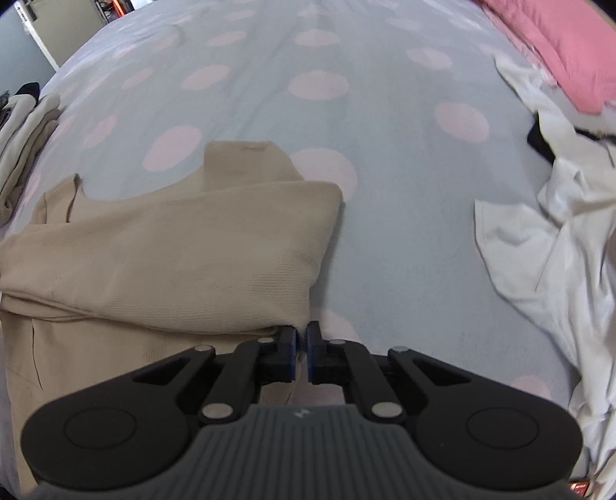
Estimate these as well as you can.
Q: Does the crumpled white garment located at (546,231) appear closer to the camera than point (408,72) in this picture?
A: yes
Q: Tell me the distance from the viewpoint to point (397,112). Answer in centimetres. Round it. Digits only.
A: 27
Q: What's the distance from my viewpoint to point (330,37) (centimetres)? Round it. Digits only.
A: 35
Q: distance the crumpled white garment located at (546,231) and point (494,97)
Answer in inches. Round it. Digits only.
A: 9
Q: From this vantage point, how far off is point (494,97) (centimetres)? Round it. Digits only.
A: 28
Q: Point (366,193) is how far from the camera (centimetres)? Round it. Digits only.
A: 23
